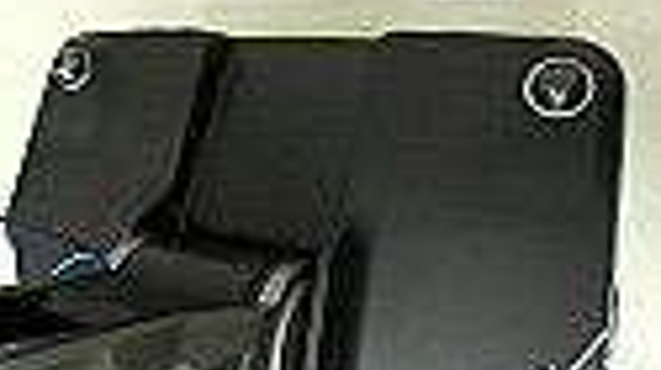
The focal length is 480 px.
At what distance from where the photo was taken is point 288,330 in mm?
366

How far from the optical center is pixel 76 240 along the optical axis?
0.536 metres

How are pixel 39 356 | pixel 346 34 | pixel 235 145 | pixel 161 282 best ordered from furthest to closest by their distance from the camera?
pixel 346 34 > pixel 235 145 > pixel 161 282 > pixel 39 356

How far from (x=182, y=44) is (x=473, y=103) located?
1.093 ft

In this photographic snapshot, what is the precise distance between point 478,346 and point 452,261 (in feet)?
0.234

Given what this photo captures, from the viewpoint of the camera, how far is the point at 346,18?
0.780 meters

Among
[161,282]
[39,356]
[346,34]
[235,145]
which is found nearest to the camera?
[39,356]

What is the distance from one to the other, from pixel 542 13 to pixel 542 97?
35.8 centimetres

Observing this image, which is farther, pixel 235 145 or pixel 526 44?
pixel 235 145

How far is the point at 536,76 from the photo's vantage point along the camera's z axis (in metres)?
0.409

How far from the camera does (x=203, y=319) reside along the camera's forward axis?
0.961 feet

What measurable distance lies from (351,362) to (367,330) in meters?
0.030

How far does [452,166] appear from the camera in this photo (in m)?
0.424

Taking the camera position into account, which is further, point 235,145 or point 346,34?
point 346,34

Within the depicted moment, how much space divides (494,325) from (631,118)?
1.357 ft

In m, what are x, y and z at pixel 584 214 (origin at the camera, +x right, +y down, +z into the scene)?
(0.208, 0.024, 0.392)

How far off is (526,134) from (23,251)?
56.4 cm

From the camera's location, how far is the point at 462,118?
0.428 metres

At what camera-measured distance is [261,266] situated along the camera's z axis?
0.384m

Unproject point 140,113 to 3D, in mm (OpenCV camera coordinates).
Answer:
(-218, -82, 545)

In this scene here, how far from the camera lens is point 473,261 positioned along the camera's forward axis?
1.338 feet

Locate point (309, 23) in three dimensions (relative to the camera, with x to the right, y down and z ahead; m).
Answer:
(-0.035, -0.273, 0.798)

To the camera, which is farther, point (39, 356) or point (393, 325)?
point (393, 325)
